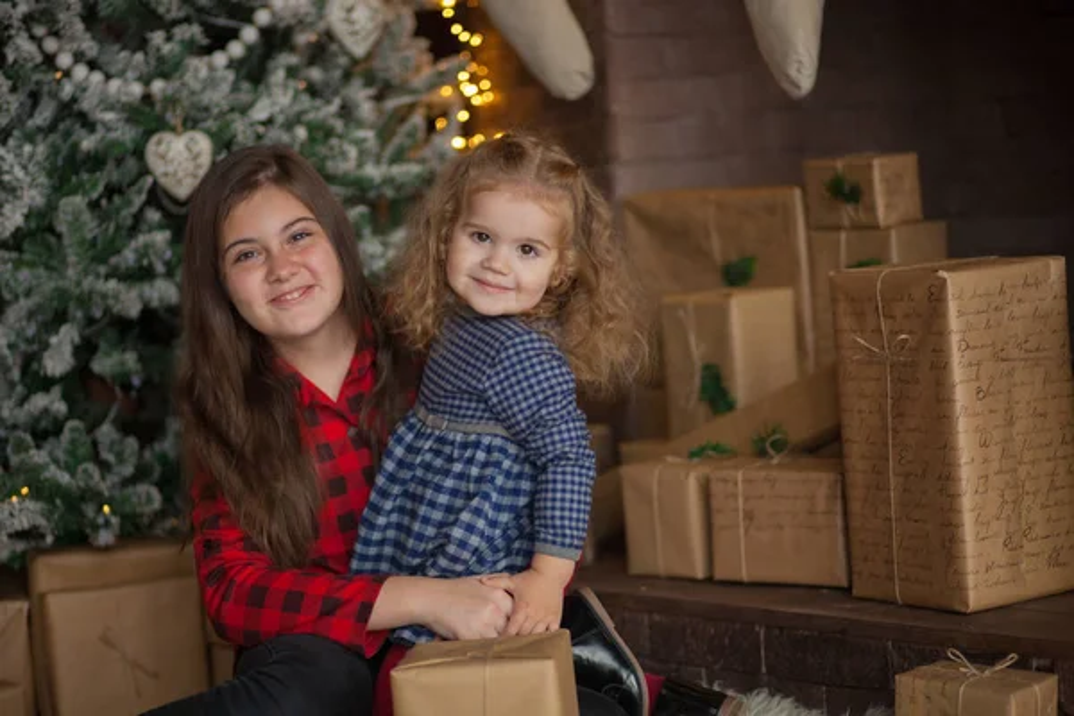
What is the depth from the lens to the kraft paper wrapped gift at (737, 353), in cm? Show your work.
Edge pixels: (677, 293), (677, 436)
Physical span across the line of sight ≈ 25.8 cm
Span in the image = 436 - 293 = 143 px
Focal length ≈ 1580 px
Distance from the camera = focal length × physical span / span in the image = 1580 × 25.8 / 143 = 285.1 cm
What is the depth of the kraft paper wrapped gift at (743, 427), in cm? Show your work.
Edge pixels: (667, 454), (837, 371)
Physical span across the line of sight ≈ 31.8 cm
Span in the image = √((837 - 667)² + (454 - 371)²) = 189 px
Distance from the camera = focal length × physical span / span in the image = 1580 × 31.8 / 189 = 265.8 cm
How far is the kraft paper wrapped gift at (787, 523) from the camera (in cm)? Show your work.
Edge pixels: (709, 522), (845, 522)
Physical span across the line of sight ≈ 21.8 cm
Span in the image = 845 - 709 = 136 px
Distance from the camera = focal length × physical span / span in the image = 1580 × 21.8 / 136 = 253.3 cm
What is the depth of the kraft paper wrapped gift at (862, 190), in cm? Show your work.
Edge pixels: (805, 195), (920, 186)
Physical span across the line of sight ≈ 21.2 cm
Span in the image = √((920 - 805)² + (195 - 186)²) = 115 px
Distance from the camera = focal length × physical span / span in the image = 1580 × 21.2 / 115 = 291.3 cm
